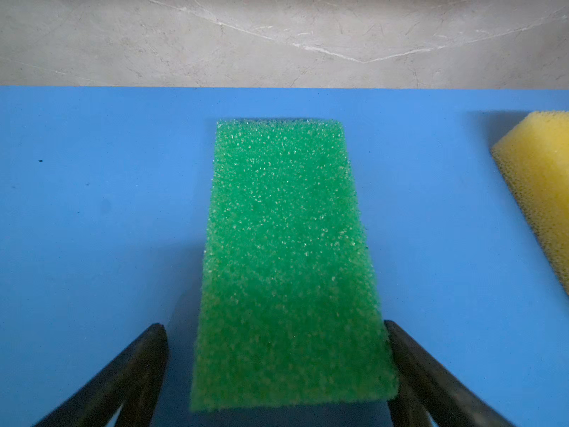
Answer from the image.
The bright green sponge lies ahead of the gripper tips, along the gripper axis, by 1.2 centimetres.
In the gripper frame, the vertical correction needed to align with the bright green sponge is 2.8 centimetres up.
